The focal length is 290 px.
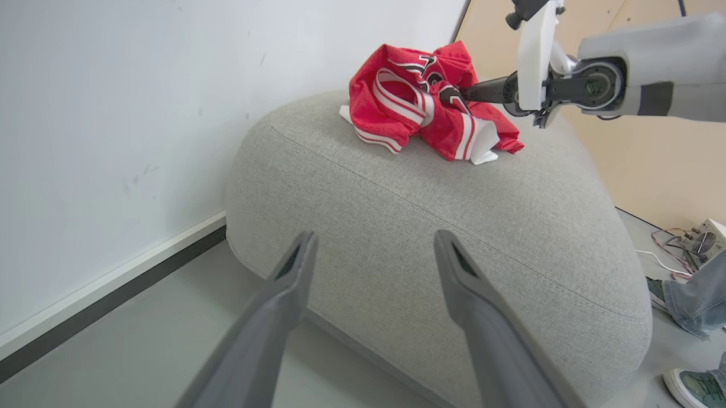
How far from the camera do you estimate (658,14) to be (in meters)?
1.030

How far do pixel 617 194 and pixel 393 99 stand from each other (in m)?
1.541

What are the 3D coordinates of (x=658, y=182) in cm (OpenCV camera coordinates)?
(134.4, -10.2, 123.2)

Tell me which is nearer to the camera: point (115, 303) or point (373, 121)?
point (373, 121)

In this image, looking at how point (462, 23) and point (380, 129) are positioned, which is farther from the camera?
point (462, 23)

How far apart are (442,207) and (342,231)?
0.381 ft

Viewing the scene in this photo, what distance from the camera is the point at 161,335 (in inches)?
17.02

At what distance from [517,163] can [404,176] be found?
0.175 metres

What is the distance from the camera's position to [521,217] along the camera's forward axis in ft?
1.032

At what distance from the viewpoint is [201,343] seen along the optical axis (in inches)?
17.30

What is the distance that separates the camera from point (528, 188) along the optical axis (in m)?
0.352

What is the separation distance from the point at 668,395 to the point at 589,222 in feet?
2.087

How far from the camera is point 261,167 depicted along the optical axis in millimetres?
365

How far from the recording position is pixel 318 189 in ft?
1.108

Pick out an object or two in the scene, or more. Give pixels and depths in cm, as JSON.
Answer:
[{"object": "lettered jersey", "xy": [421, 103], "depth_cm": 32.0}, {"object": "dark skirting strip", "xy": [107, 299], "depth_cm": 42.2}]

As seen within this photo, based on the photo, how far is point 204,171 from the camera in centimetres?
49.6

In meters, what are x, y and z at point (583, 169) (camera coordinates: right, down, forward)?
(0.353, -0.056, 0.448)

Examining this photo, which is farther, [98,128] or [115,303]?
[115,303]
